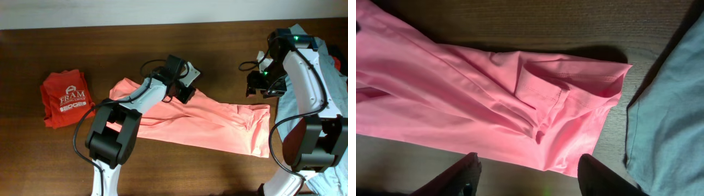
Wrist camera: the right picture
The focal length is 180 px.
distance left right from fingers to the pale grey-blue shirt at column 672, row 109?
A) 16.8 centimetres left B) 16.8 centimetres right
B)

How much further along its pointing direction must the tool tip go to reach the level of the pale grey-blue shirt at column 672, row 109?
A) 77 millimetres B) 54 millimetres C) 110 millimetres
C)

